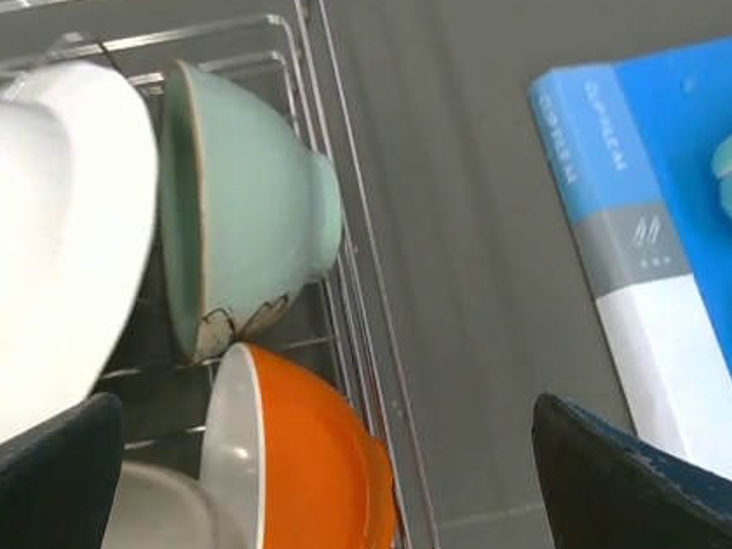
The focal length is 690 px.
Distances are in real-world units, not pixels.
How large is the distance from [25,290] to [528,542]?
244mm

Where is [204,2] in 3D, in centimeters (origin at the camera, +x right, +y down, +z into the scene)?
(-9.6, -16.2, 41.2)

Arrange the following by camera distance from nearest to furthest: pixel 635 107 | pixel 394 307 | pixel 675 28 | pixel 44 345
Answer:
pixel 44 345 < pixel 394 307 < pixel 635 107 < pixel 675 28

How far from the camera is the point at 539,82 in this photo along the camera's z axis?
0.385 m

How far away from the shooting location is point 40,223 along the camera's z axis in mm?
228

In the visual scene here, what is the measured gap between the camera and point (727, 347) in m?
0.337

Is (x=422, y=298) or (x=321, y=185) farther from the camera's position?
(x=422, y=298)

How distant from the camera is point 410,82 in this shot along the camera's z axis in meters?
0.396

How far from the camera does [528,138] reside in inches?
15.15

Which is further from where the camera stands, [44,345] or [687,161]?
[687,161]

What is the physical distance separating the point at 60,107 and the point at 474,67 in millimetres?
232

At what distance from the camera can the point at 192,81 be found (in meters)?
0.242

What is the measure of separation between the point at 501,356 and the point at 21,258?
22.4 centimetres

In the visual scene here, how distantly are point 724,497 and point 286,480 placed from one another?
0.130 metres

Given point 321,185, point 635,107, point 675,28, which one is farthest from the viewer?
point 675,28

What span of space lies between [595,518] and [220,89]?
19.6 cm

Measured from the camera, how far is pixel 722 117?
14.98 inches

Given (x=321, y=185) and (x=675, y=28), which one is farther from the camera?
(x=675, y=28)

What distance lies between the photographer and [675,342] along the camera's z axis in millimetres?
334

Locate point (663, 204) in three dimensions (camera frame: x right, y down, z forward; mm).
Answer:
(154, -36, 360)

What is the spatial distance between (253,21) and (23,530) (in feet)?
1.177

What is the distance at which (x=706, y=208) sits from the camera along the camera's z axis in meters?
0.362

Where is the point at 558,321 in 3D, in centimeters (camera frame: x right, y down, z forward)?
(9.8, 2.4, 35.1)
